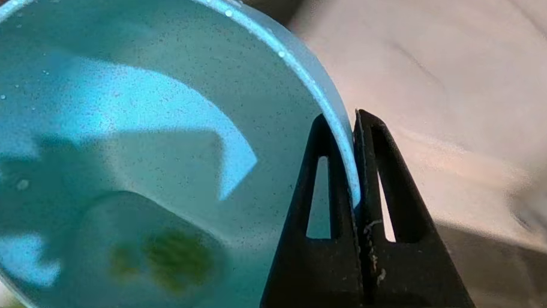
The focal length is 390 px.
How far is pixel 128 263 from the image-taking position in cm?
15.4

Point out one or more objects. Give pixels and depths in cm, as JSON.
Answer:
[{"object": "bowl", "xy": [107, 162], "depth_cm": 16.0}]

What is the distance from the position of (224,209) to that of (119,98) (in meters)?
0.06

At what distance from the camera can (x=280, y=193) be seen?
0.516ft

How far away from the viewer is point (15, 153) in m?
0.14

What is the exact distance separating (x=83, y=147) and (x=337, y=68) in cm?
33.4

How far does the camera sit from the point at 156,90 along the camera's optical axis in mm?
151

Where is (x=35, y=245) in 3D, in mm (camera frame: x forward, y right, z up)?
(143, -82, -31)

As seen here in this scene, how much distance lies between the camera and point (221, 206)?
6.45 inches

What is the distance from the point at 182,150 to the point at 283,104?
0.155ft

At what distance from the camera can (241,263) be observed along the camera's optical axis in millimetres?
161

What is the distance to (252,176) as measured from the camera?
0.518 ft

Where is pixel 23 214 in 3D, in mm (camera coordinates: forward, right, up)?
(142, -86, -21)

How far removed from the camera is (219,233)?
0.17 meters

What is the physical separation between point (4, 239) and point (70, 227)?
2.0cm
